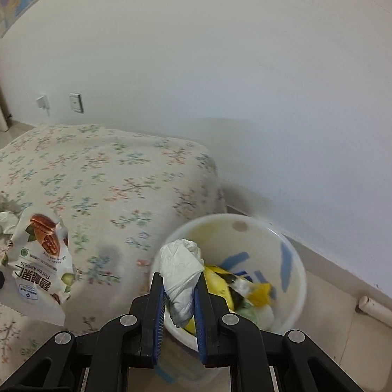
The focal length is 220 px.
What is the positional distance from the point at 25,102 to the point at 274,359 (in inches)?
69.46

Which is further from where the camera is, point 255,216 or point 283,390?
point 255,216

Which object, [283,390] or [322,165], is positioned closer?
[283,390]

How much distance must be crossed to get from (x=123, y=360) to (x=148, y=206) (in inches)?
9.39

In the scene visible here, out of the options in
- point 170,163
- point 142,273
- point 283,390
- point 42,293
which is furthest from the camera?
point 170,163

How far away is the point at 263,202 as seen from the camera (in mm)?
549

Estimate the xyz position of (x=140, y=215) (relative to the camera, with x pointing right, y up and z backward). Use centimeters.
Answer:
(-7.1, -2.5, -27.0)

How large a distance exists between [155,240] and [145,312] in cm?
17.9

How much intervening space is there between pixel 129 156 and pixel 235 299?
0.966 ft

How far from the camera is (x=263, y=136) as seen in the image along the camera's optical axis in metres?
0.449

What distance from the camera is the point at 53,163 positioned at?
0.369 metres

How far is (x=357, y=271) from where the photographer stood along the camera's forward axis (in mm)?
457

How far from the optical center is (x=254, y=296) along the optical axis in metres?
0.252

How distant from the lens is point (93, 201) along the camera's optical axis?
0.954 feet

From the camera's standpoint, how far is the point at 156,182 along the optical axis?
1.044 ft

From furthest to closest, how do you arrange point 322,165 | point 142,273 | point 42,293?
point 322,165 > point 142,273 > point 42,293

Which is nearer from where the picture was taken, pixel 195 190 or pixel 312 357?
pixel 312 357

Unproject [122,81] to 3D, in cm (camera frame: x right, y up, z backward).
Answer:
(-21.4, 35.9, -56.9)

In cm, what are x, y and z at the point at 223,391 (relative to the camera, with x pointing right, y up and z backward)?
(6.4, -37.5, -29.0)

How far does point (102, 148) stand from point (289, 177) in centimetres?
40.6

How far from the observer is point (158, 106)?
562 mm

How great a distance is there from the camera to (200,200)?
34.0cm

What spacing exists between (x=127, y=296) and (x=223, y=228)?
0.163m
